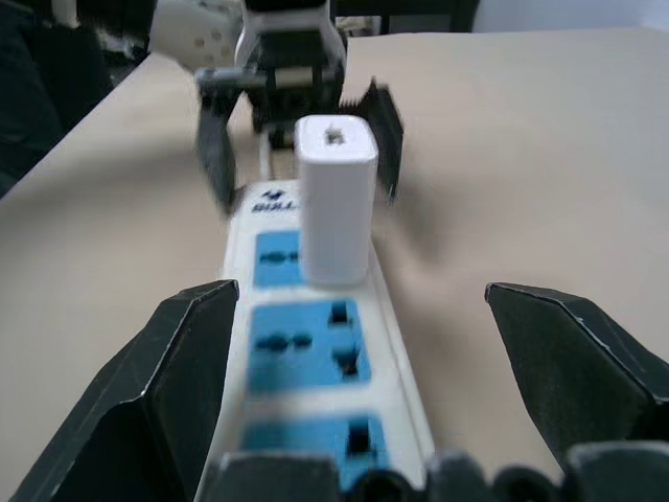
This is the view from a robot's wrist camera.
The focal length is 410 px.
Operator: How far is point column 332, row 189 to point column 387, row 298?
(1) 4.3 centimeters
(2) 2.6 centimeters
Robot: 1
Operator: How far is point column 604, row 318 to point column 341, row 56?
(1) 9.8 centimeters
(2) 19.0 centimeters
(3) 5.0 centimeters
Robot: 2
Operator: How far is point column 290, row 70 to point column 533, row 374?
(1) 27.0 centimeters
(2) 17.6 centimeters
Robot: 2
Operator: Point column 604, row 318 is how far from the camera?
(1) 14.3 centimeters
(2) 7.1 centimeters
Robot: 2
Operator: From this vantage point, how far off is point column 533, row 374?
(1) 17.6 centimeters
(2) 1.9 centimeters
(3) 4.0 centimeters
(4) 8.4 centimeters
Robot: 4
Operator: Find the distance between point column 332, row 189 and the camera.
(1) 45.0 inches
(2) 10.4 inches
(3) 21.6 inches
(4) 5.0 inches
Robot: 4
